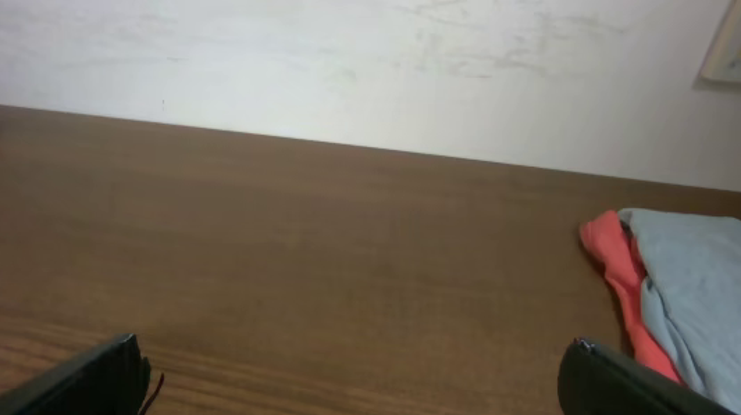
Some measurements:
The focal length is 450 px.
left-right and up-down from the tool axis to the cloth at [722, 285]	Right 11.5 inches; down 5.6 inches
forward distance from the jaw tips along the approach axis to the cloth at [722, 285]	8.8 inches
